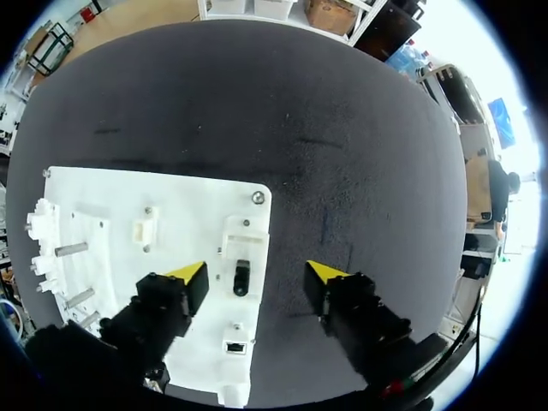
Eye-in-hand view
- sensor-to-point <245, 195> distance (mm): 133
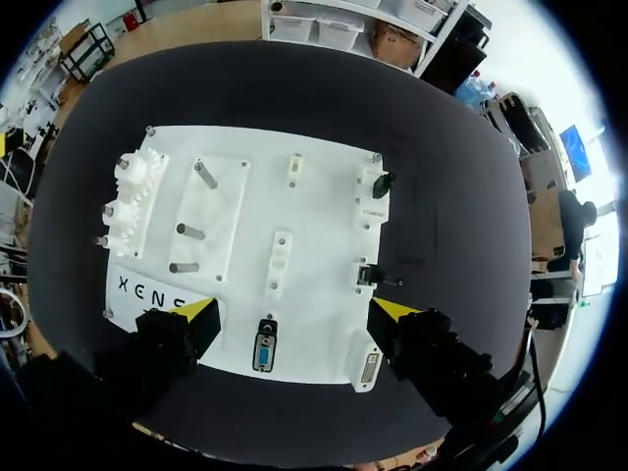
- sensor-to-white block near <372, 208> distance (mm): 181
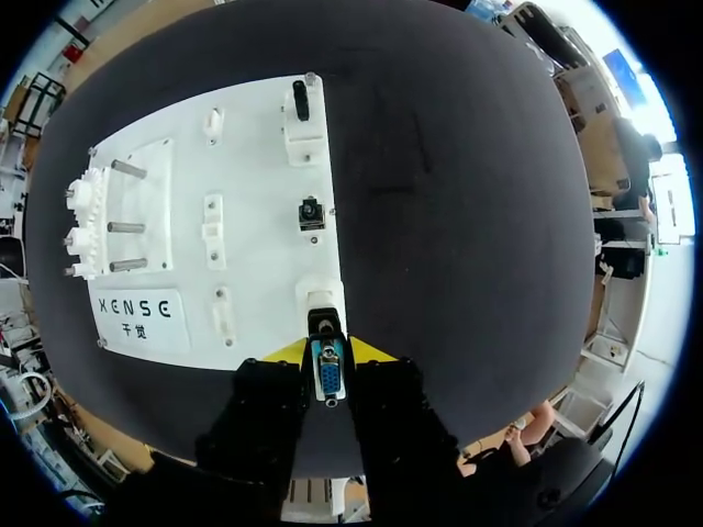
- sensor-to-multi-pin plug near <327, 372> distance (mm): 90
